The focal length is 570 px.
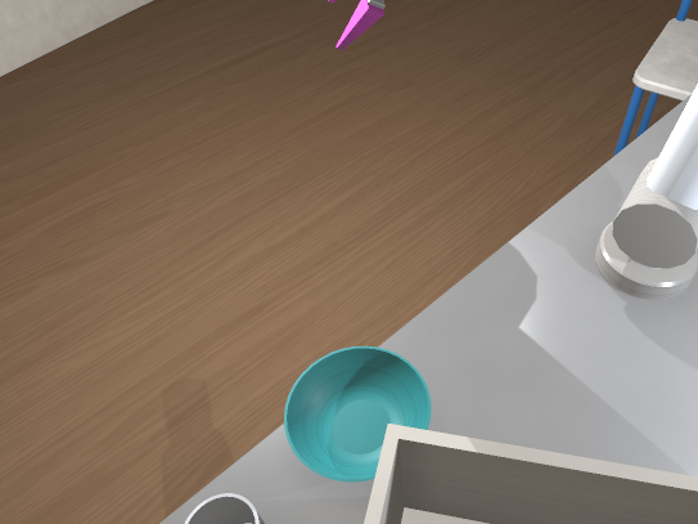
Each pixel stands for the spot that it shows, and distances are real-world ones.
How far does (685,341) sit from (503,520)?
1.102 ft

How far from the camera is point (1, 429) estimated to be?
4.932 ft

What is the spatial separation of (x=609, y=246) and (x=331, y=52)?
2084 mm

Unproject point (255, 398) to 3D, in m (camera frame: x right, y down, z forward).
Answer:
(-0.230, 0.341, 1.477)

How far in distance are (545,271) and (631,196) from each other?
15.7 cm

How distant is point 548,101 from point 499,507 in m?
2.00

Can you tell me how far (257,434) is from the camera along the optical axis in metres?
1.41

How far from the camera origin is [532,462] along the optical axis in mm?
433

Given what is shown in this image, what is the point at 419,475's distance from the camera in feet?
1.67

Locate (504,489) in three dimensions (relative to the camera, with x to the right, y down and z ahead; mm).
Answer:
(136, 200, 488)

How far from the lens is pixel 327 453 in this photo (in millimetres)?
625

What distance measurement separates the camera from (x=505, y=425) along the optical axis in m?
0.63

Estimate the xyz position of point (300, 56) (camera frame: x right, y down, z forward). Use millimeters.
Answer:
(-207, -903, 2563)

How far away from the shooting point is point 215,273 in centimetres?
176.7

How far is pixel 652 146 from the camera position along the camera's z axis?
92.1cm

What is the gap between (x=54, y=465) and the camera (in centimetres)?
142.4
